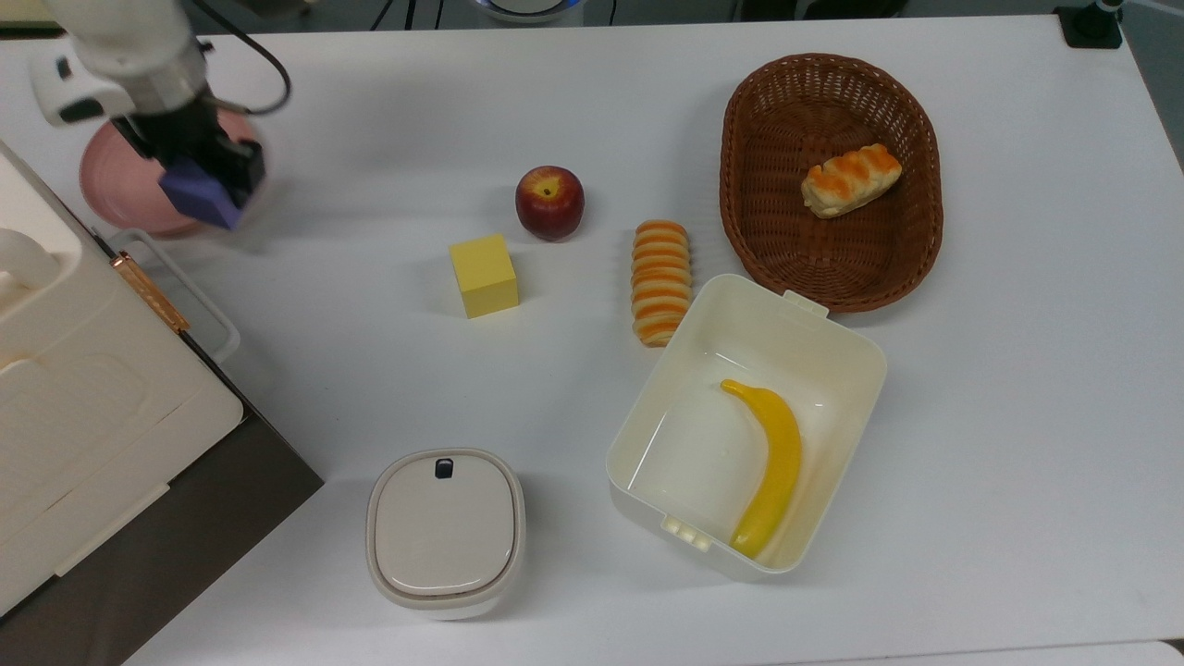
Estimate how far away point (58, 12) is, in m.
0.575
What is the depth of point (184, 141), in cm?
72.2
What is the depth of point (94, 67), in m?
0.627
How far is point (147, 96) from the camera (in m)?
0.655
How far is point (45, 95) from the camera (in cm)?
64.1
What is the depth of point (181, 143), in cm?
72.3
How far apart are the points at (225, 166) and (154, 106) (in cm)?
12.7
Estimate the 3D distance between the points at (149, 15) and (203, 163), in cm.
18.8
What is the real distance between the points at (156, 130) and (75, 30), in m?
0.122
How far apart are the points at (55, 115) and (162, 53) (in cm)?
10.2
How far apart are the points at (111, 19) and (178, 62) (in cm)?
6.9
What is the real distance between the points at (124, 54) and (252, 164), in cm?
16.5
